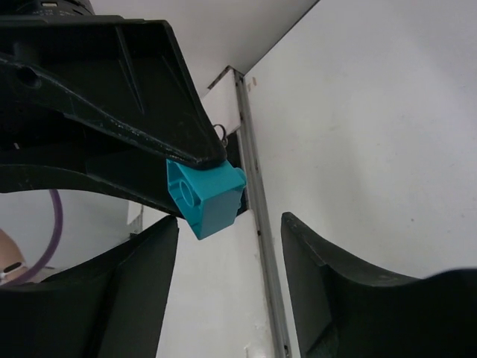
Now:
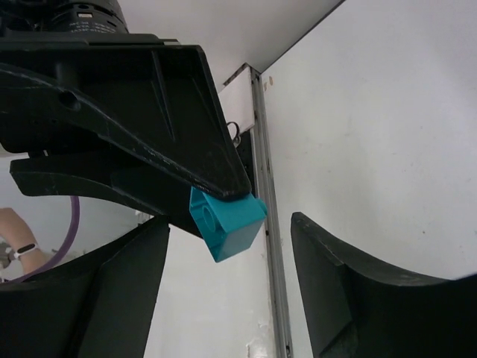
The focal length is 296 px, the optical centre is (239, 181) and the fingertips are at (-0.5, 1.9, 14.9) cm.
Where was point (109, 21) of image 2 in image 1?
[75, 10]
